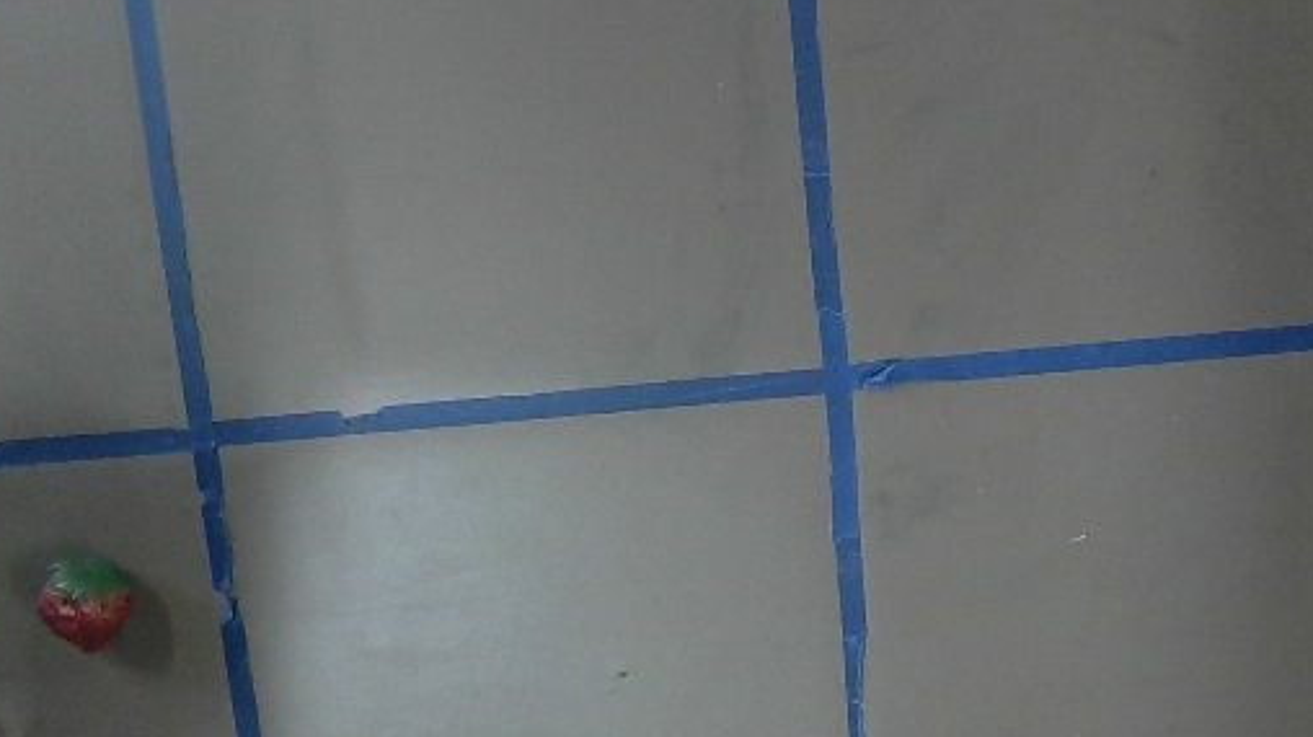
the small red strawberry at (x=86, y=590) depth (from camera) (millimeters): 442
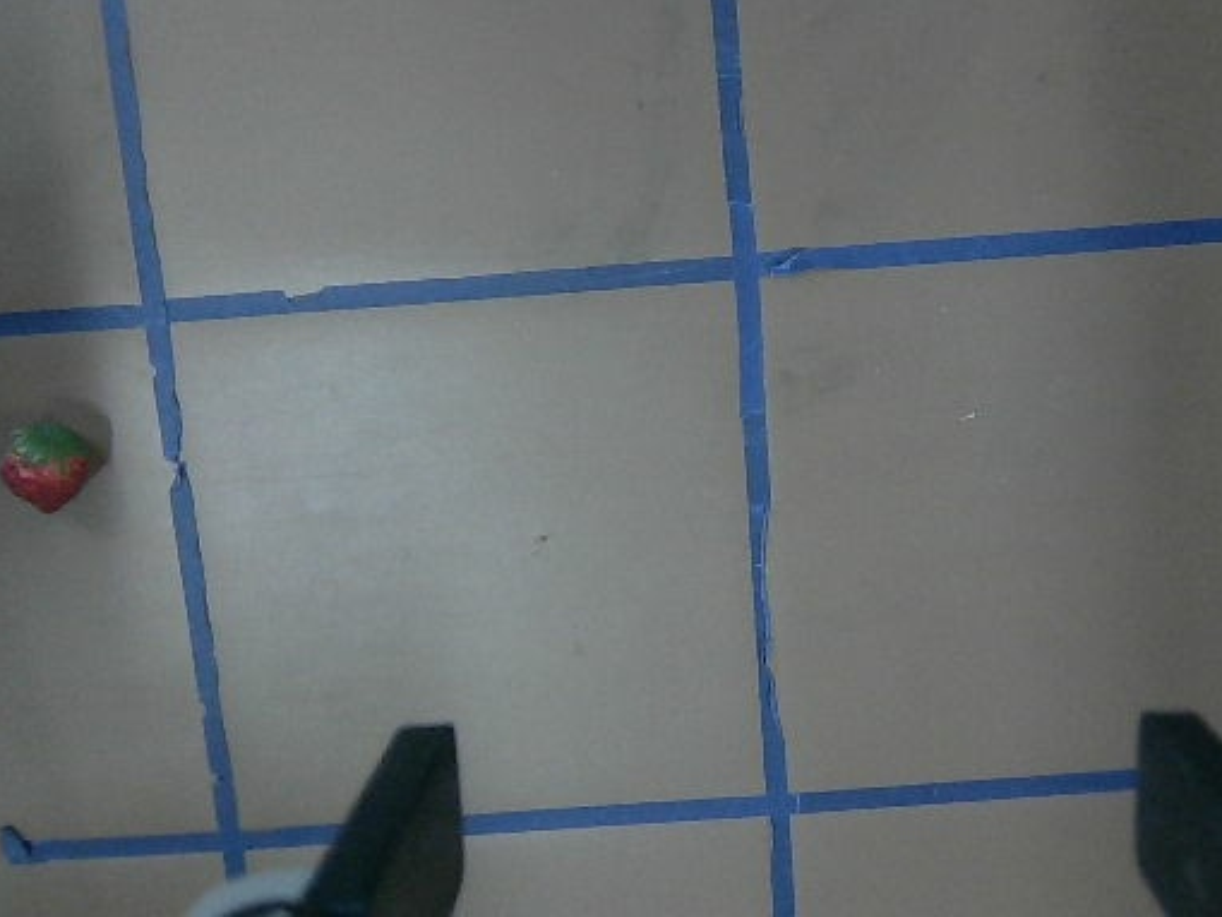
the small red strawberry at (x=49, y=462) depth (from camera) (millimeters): 441
